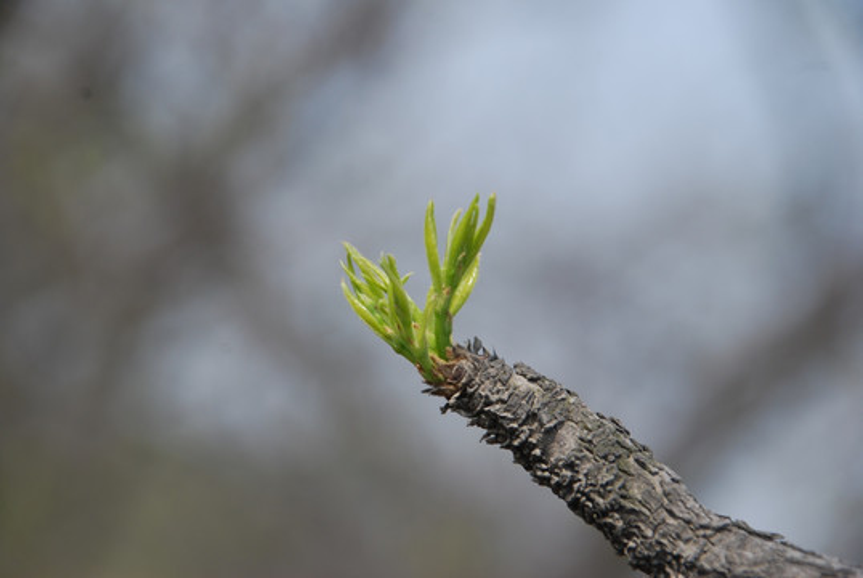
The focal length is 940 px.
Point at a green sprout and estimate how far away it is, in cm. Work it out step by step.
Position in the image: (440, 297)
Opposite edges: (384, 339), (491, 195)
Size in pixels = sqrt((491 - 384)^2 + (339 - 195)^2) = 179 px
Actual size ≈ 2.8 cm
Distance from the camera = focal length * actual size / size in pixels = 940 * 2.8 / 179 = 14.7 cm
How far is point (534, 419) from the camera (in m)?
0.142
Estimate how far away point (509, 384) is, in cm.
14.5
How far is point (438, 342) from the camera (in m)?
0.148
